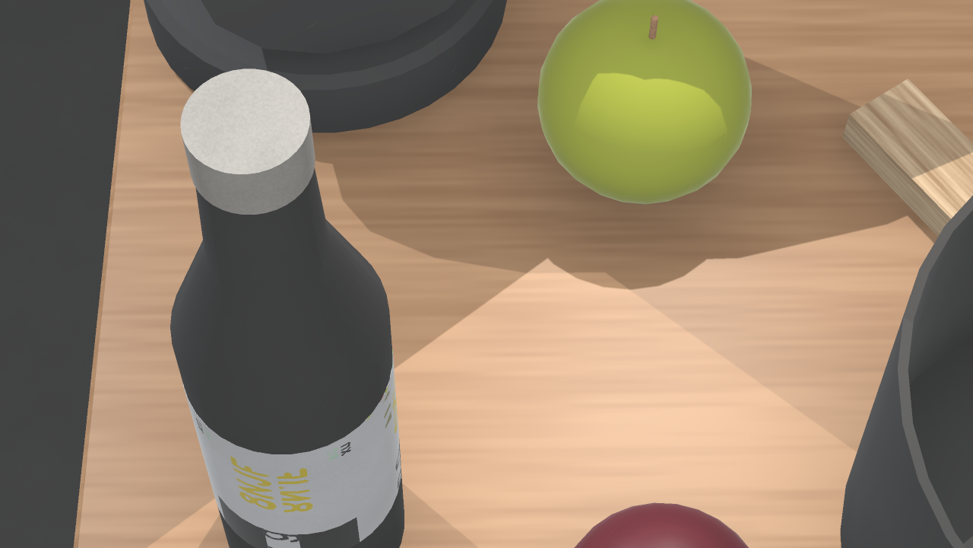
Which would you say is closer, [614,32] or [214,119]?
[214,119]

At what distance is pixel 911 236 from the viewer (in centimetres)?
69.5

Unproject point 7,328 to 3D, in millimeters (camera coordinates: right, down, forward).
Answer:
(-393, 45, 1549)

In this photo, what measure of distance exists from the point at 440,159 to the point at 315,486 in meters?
0.20

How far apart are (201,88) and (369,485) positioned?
0.537ft

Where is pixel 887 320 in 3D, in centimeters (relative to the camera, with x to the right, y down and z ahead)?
(14.4, 1.7, 67.7)

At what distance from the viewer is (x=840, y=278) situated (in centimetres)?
68.6

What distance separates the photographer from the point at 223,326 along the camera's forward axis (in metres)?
0.49

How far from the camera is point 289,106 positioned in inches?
17.30

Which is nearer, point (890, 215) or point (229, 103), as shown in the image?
point (229, 103)

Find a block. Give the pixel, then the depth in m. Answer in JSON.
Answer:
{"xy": [914, 152], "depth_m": 0.696}

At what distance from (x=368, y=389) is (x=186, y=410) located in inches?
6.29

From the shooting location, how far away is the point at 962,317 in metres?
0.65

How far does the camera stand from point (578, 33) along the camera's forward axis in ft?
2.18

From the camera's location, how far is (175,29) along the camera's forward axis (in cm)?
70.1

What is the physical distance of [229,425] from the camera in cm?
51.2

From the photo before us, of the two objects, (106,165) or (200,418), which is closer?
(200,418)

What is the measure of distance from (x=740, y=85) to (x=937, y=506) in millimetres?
199
